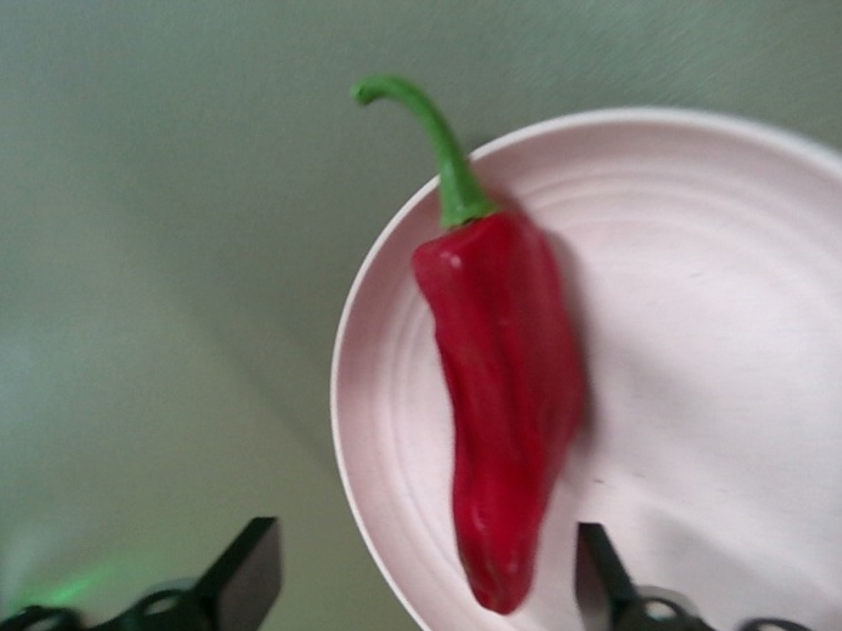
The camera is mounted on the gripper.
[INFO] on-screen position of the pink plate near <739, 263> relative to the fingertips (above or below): Above
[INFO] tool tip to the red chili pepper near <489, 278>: 8.5 centimetres
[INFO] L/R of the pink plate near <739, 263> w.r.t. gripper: Right
